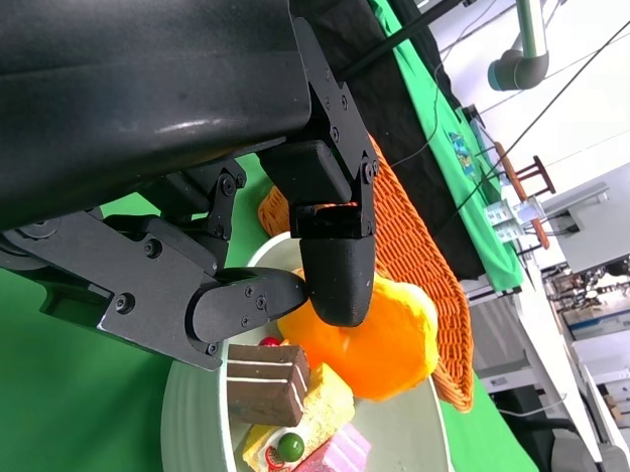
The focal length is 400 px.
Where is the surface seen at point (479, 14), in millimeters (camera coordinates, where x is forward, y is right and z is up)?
(1537, 649, 876)

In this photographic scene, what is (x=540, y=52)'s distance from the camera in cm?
121.3

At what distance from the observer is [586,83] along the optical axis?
5.538 ft

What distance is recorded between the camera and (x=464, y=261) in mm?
1008

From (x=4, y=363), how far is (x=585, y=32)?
6.635 ft

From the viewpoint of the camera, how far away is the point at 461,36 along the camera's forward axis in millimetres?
1588

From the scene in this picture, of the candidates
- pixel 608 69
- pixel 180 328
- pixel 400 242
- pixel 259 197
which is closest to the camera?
pixel 180 328

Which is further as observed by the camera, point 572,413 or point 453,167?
point 572,413

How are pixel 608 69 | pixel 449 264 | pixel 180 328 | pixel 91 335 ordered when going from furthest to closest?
pixel 608 69 → pixel 449 264 → pixel 91 335 → pixel 180 328

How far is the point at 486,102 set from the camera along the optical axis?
1725mm

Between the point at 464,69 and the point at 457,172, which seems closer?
the point at 457,172

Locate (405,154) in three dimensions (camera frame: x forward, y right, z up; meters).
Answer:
(0.942, 0.216, 0.194)

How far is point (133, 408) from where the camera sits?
0.21 metres

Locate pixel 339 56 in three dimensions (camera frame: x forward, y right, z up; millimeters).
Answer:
(882, 54, 401)

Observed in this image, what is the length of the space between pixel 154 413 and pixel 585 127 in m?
2.14

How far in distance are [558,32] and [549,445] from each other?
68.02 inches

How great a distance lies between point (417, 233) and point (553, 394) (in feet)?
3.14

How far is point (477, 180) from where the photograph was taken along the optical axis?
40.76 inches

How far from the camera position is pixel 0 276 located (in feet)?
0.62

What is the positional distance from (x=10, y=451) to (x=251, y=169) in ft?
0.96

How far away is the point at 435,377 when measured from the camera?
12.78 inches

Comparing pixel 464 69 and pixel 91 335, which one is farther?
pixel 464 69

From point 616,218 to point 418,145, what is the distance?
78.3 centimetres
